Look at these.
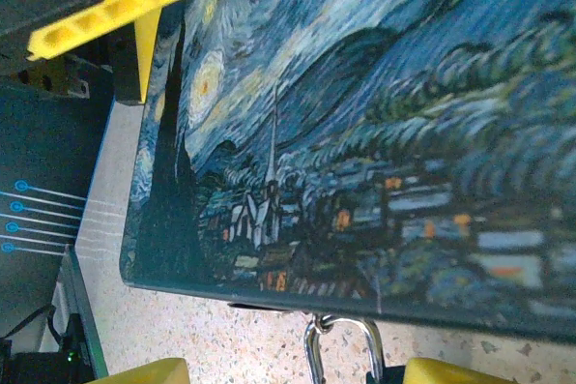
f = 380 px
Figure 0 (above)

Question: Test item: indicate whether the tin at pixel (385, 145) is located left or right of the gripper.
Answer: right

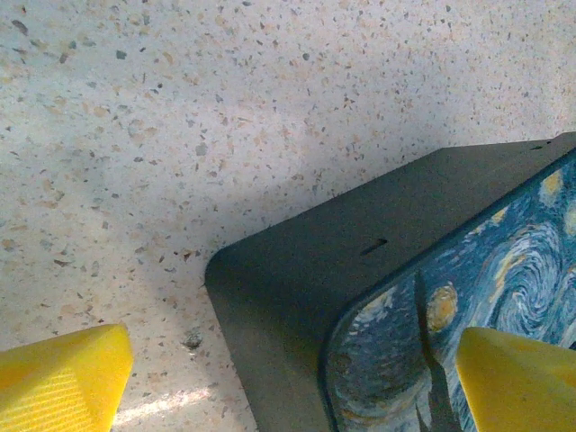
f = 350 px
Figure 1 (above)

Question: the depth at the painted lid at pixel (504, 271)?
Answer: 4 in

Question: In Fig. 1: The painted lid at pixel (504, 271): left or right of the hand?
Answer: right

